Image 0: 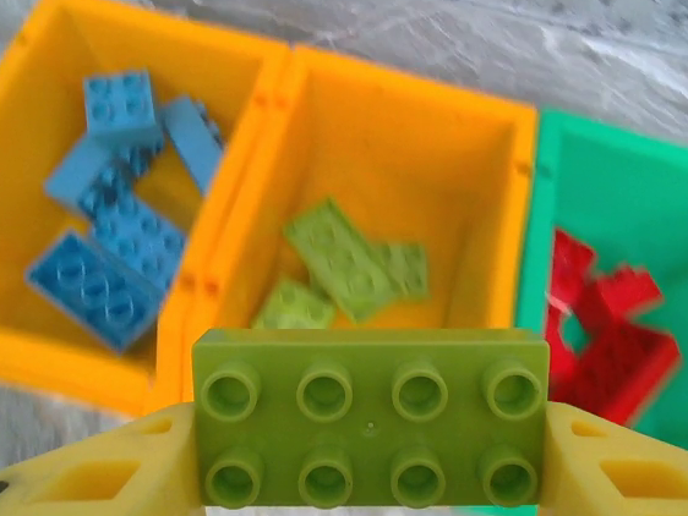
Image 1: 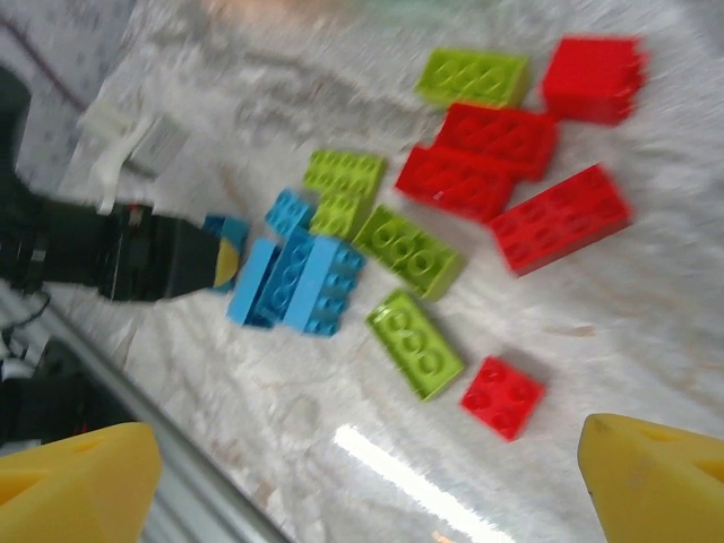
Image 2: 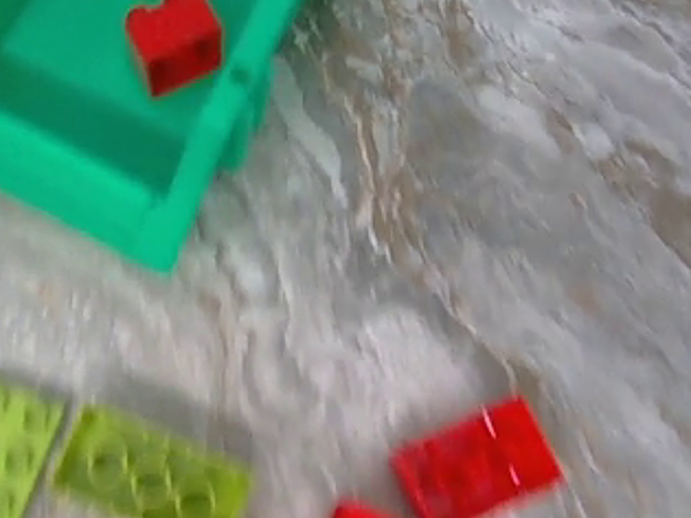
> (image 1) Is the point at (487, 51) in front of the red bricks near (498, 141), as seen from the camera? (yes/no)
no
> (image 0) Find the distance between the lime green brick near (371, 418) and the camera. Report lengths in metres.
0.082m
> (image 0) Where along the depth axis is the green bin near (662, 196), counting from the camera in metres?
0.233m
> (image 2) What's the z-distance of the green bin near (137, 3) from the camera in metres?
0.341m
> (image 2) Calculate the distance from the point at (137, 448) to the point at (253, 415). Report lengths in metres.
0.046m
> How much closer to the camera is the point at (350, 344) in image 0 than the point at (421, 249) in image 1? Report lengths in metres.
0.187m
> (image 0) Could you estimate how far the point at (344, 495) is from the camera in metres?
0.081m
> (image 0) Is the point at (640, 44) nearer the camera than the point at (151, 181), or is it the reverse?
the point at (151, 181)
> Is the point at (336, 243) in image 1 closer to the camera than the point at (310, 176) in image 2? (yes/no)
yes
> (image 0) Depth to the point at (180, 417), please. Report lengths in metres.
0.084m
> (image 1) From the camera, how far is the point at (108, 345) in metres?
0.448m
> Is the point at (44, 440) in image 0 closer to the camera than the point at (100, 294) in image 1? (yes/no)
yes
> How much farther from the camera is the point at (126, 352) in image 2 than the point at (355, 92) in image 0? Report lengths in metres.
0.077m
